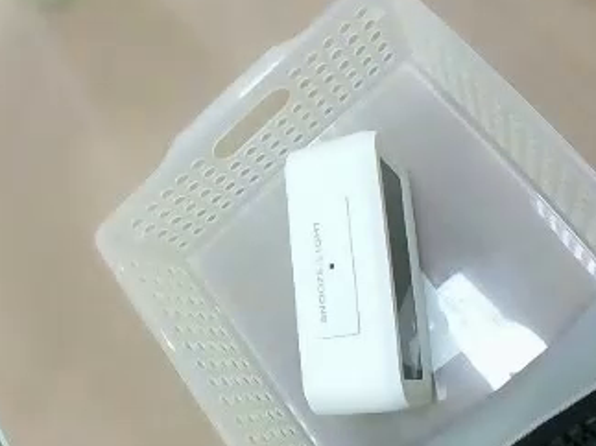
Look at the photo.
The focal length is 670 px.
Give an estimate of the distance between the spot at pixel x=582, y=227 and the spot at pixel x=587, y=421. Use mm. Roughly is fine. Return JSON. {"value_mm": 118}
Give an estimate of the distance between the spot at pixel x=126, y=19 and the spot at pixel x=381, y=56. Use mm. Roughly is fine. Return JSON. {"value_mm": 179}
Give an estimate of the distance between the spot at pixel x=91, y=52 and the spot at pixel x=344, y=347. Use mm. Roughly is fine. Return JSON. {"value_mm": 274}
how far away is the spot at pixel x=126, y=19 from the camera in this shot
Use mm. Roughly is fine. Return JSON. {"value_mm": 423}
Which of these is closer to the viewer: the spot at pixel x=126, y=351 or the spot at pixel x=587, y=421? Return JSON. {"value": "spot at pixel x=587, y=421"}
